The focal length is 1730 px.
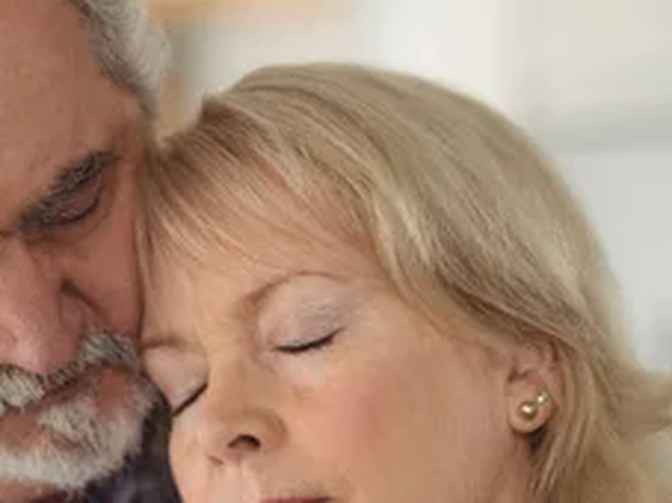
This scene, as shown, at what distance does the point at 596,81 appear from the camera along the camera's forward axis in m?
3.35

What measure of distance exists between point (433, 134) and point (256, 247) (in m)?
0.15

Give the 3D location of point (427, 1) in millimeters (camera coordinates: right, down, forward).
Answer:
(201, -555, 3908)

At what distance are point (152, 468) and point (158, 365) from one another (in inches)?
10.4

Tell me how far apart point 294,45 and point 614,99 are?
4.27 feet

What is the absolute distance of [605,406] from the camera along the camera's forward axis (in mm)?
1267

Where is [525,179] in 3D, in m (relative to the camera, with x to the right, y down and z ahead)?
(0.13, -0.05, 1.23)

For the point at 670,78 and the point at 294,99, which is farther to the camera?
the point at 670,78

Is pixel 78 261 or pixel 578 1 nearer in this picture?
pixel 78 261

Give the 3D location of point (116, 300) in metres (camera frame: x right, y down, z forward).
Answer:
(-0.15, 0.03, 1.21)

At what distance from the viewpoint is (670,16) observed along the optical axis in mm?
3187

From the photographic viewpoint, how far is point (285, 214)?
1.14 m

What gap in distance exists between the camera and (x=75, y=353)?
120 cm

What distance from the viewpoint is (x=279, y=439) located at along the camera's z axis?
1103 mm

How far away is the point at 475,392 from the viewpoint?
1.17 m

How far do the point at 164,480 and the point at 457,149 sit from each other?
436 mm

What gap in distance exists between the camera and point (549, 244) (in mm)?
1208

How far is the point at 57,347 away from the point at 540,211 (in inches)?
13.7

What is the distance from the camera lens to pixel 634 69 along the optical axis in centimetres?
327

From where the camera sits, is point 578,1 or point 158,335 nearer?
point 158,335

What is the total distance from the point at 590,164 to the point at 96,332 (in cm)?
218
